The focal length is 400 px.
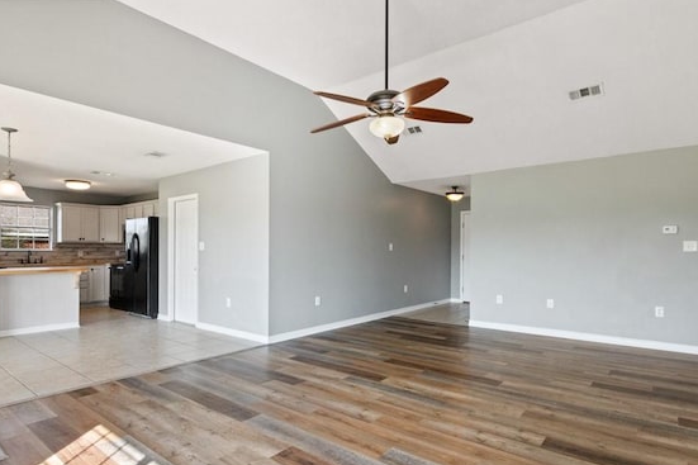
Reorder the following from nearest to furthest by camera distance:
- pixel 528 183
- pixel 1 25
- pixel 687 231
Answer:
pixel 1 25, pixel 687 231, pixel 528 183

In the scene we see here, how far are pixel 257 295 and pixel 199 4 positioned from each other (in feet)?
10.6

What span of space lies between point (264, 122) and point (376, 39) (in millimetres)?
1750

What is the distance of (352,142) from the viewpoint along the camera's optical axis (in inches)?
254

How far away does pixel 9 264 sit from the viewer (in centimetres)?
695

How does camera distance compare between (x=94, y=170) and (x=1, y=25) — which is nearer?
(x=1, y=25)

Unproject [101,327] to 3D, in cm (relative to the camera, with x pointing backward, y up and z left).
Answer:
(-609, -144, 372)

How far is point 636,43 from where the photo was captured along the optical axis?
3753mm

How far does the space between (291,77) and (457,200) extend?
492 centimetres

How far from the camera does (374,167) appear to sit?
6.89 metres

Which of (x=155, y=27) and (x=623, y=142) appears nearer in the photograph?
(x=155, y=27)

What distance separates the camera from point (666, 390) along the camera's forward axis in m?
3.42

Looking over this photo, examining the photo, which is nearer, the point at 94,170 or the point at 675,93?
the point at 675,93

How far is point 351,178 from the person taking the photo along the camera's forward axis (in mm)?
6426

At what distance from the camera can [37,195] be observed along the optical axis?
830 centimetres

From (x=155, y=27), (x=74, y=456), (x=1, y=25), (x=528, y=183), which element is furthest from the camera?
(x=528, y=183)

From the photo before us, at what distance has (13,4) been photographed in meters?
3.06

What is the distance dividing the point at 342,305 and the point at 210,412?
3384 millimetres

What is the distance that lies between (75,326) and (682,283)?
8.24 metres

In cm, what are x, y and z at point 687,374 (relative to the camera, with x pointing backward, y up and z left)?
(-387, -139, -331)

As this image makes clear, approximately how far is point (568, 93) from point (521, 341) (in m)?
3.07

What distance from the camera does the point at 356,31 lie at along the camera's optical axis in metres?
3.92

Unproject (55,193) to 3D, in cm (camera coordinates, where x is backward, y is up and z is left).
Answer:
(-857, 81, 616)
